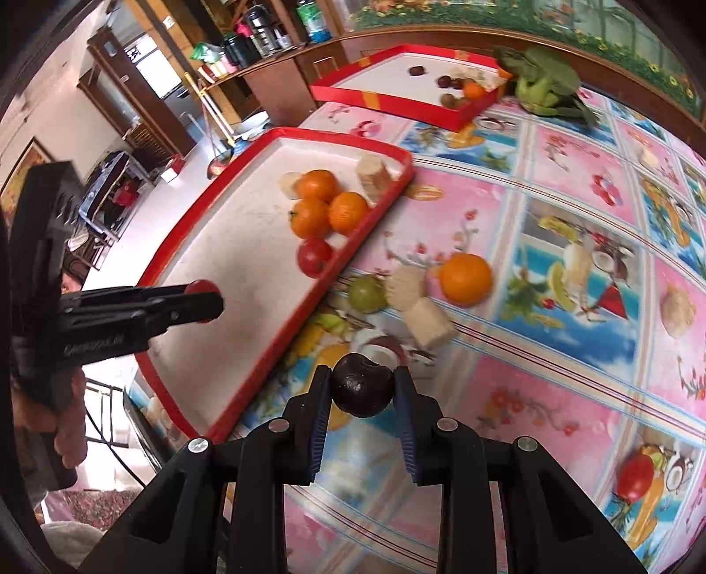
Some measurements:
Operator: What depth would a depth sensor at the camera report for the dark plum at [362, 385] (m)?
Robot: 0.105 m.
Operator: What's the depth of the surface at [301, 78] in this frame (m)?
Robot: That's 1.000 m.
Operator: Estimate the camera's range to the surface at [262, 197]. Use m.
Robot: Roughly 0.268 m from the viewpoint.
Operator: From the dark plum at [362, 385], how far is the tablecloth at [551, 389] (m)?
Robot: Somewhere around 0.127 m.
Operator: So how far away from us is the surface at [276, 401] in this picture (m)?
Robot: I'd say 0.184 m.
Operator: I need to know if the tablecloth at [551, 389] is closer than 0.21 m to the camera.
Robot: yes
